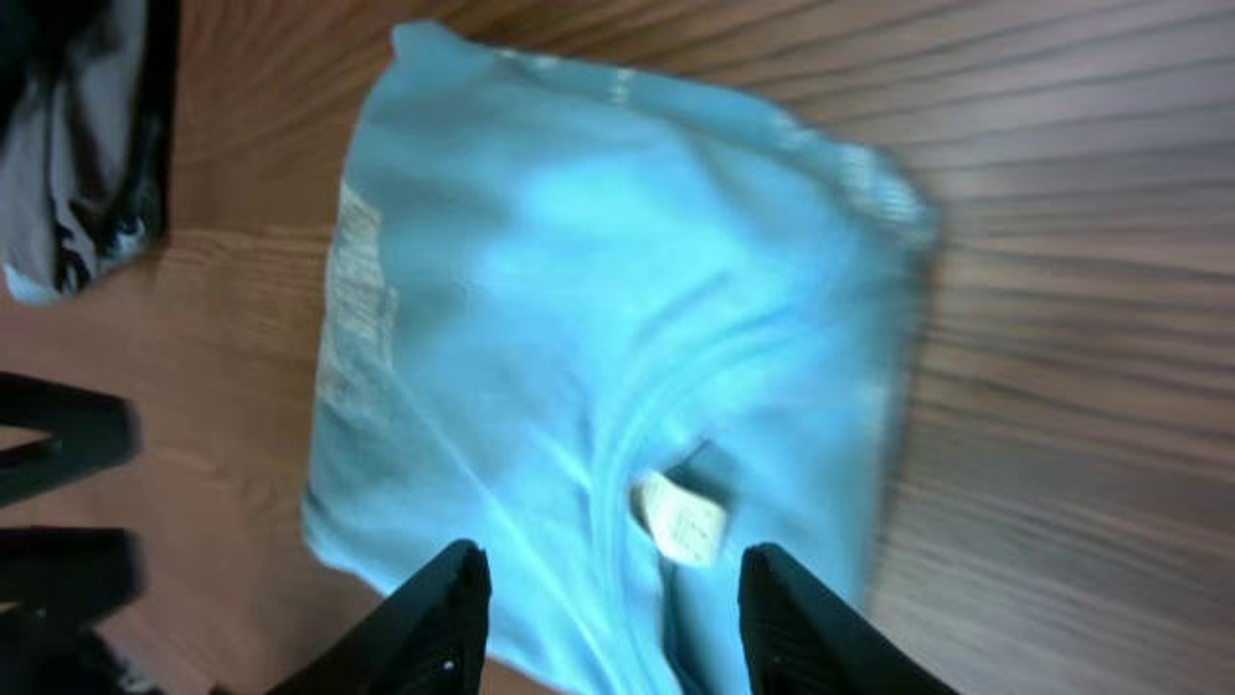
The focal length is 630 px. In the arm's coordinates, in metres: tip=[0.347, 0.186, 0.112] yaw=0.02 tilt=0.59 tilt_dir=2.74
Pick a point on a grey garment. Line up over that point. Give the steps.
Grey garment: pixel (70, 157)
Spot straight below the gripper: (792, 414)
Error right in the picture ≈ -0.409 m
Error up in the picture ≈ 0.088 m
Picture right, in the arm's axes = (cos(yaw), sin(yaw)) = (cos(0.02), sin(0.02)) = (1.000, 0.020)
Picture up, in the arm's axes = (-sin(yaw), cos(yaw)) = (-0.020, 1.000)
Move = error right * picture right + error up * picture up = -0.409 * (1.000, 0.020) + 0.088 * (-0.020, 1.000) = (-0.411, 0.080) m
Target = tip + move = (0.347, 0.186) + (-0.411, 0.080) = (-0.064, 0.266) m
Length of the move = sqrt((-0.411)^2 + 0.080^2) = 0.419 m
Already lined up (within 0.02 m)? 0.419 >= 0.02, so no
